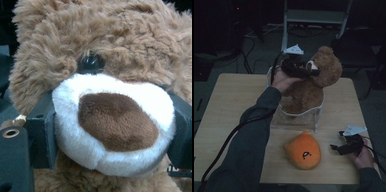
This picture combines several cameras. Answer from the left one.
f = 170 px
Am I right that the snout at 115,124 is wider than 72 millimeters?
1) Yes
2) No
2
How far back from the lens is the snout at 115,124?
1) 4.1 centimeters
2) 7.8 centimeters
2
